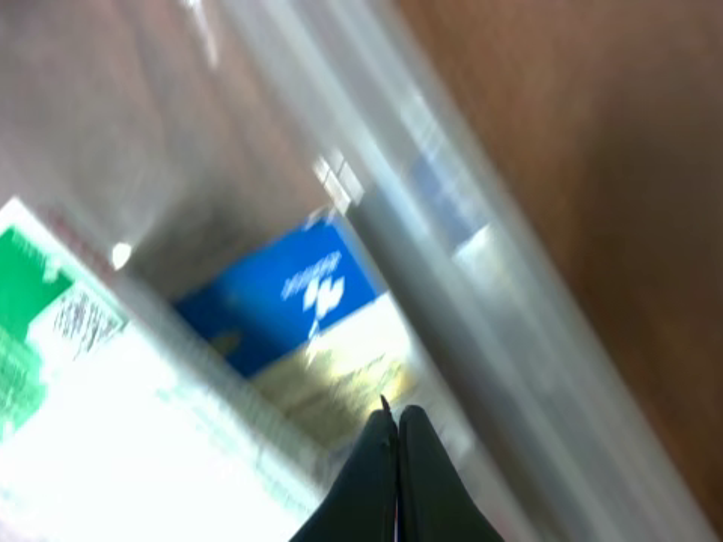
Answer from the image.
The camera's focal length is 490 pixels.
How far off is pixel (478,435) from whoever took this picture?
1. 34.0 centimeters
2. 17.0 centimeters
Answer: 2.
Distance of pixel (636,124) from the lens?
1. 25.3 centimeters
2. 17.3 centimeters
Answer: 2.
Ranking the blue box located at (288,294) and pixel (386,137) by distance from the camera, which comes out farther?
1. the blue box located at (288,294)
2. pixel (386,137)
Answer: 2.
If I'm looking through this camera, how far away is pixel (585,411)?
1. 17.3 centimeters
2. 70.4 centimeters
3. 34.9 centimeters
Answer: 1.
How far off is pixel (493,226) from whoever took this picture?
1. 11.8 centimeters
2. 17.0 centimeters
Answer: 2.
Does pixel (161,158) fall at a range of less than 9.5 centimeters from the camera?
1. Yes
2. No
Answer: 2.
